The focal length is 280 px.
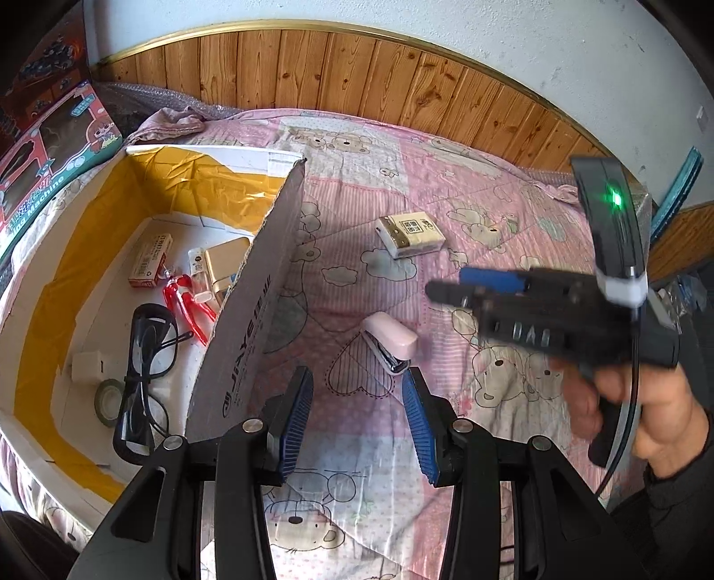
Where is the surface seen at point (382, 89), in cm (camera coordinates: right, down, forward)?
(5.3, -44.2, 44.0)

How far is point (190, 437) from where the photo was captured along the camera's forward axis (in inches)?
3.74

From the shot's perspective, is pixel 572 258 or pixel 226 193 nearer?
pixel 226 193

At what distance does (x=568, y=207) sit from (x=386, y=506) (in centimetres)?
80.9

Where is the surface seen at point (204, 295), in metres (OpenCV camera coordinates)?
(-0.145, -0.007, 0.231)

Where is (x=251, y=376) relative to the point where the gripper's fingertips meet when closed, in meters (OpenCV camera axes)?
(-0.084, 0.025, 0.073)

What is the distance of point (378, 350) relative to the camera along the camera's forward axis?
266 millimetres

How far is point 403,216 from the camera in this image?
0.337 meters

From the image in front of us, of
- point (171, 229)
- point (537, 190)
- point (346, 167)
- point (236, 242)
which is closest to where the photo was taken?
point (236, 242)

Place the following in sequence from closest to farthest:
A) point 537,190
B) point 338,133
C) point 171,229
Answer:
point 171,229 < point 338,133 < point 537,190

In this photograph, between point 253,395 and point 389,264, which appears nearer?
point 253,395

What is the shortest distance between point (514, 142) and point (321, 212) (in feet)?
1.771

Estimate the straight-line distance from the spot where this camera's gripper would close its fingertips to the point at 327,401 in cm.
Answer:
11.7

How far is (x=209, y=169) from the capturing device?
8.80 inches

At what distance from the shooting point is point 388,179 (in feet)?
1.370

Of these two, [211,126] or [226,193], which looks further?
[211,126]

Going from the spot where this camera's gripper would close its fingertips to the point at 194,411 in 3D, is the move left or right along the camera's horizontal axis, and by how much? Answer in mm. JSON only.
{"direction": "left", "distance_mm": 72}

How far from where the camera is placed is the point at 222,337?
0.417 feet

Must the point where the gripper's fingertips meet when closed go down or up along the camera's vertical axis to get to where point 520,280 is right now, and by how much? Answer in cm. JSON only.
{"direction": "up", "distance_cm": 5.2}

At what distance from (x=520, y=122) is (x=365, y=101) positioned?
0.368 meters

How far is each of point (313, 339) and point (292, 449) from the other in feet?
0.600

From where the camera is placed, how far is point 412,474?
0.208 meters

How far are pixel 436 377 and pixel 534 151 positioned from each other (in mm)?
649

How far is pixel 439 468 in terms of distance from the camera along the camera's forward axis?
0.064 m

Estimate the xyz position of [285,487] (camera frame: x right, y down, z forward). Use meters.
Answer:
(-0.059, 0.154, 0.185)

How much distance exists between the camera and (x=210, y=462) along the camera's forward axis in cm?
6.2

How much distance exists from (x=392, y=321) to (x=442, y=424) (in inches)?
6.85
